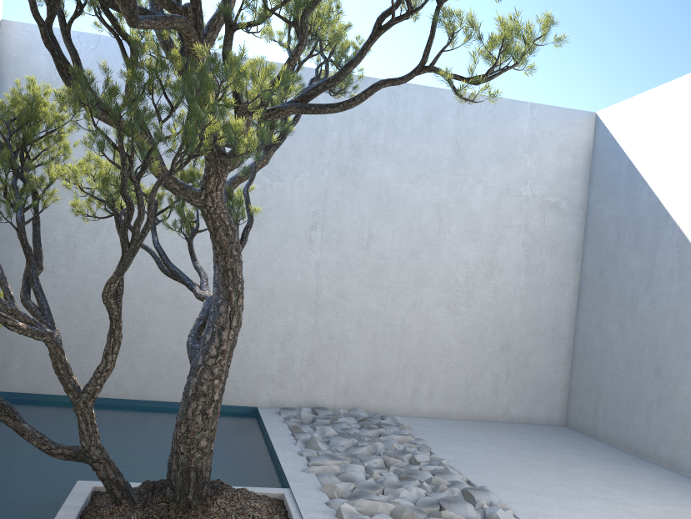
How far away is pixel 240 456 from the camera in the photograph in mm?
4375

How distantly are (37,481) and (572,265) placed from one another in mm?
4645

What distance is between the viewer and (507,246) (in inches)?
249

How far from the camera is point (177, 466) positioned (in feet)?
9.36

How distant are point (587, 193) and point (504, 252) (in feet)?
3.03

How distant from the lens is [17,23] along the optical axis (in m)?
5.62

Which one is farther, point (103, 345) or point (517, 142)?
point (517, 142)

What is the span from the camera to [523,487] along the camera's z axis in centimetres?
403

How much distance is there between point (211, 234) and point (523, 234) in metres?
3.91

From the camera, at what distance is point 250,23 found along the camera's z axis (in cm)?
247

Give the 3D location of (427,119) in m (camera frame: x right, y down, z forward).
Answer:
(0.68, -1.16, 6.20)

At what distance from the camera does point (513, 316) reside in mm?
6311

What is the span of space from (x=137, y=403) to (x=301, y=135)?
2480mm

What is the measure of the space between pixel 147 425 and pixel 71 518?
212 cm

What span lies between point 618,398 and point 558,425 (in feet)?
2.72

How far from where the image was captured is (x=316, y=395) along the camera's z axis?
597 centimetres

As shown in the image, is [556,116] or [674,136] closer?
[674,136]

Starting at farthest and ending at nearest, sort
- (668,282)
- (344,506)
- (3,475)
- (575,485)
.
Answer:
(668,282) → (575,485) → (3,475) → (344,506)

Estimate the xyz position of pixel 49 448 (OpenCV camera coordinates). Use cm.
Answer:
(-118, 75, 291)

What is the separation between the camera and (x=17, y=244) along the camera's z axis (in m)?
5.57

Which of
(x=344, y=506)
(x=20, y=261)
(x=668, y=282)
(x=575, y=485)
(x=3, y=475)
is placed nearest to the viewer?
(x=344, y=506)

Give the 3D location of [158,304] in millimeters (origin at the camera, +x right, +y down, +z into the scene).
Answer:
(-1455, 349, 5758)

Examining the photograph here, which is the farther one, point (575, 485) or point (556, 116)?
point (556, 116)
